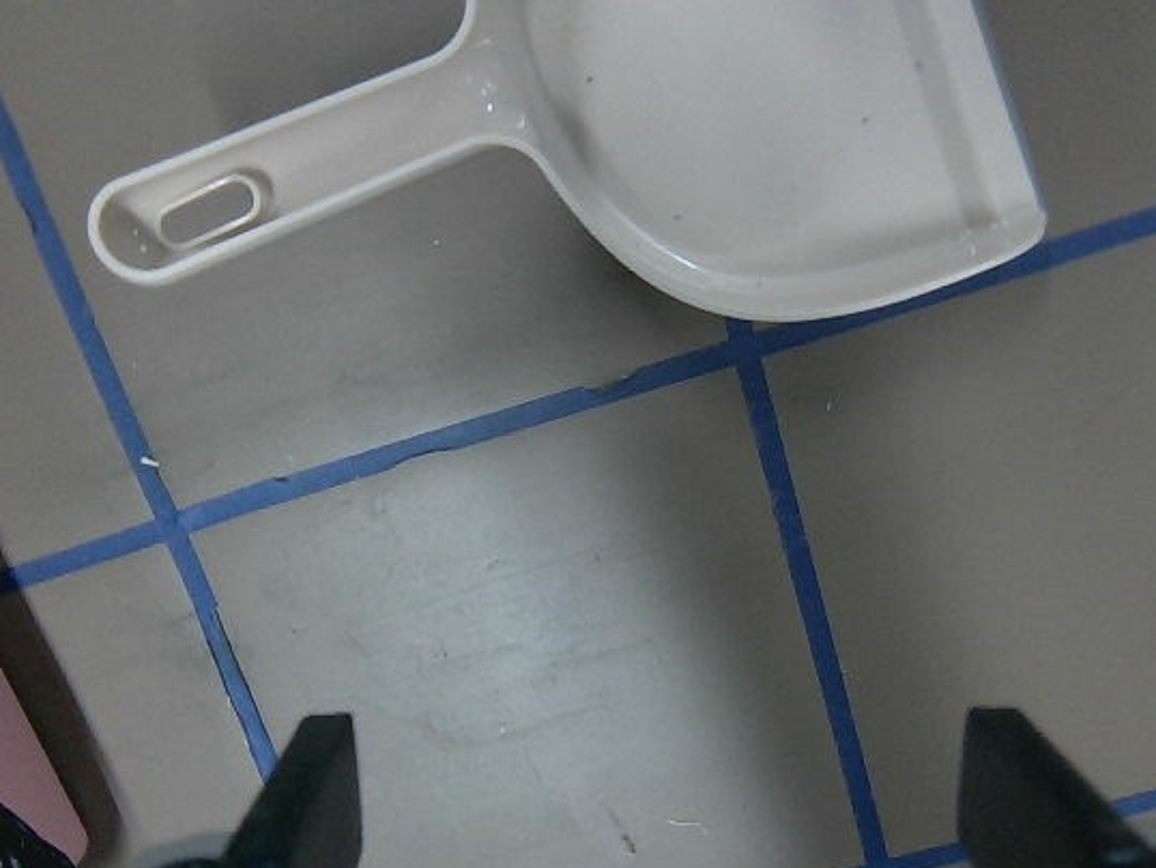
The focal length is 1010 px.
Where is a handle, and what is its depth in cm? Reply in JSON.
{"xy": [203, 207], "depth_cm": 36.6}
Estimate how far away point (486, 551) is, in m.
0.407
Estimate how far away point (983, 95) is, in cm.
35.7
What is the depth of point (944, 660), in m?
0.417
